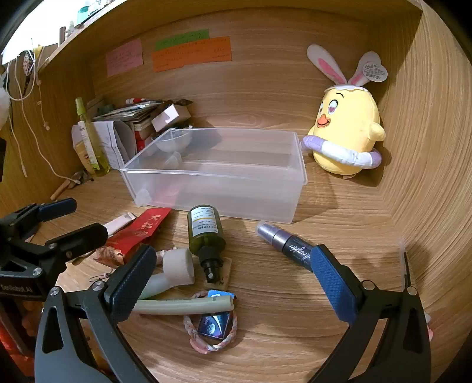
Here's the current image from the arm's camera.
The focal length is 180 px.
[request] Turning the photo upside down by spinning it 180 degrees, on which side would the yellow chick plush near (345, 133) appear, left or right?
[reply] left
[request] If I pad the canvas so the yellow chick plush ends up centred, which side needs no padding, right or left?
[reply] left
